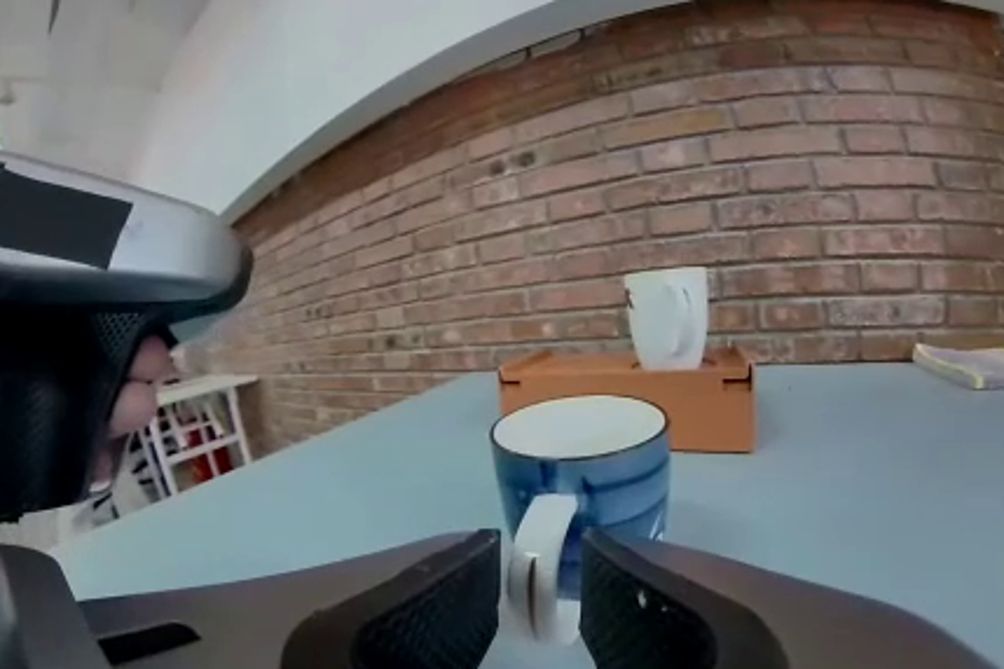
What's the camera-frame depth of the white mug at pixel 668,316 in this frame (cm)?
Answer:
28 cm
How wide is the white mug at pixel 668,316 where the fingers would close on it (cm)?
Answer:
7 cm
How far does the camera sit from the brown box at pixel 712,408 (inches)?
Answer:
11 in
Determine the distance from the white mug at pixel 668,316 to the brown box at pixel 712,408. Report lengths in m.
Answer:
0.08 m
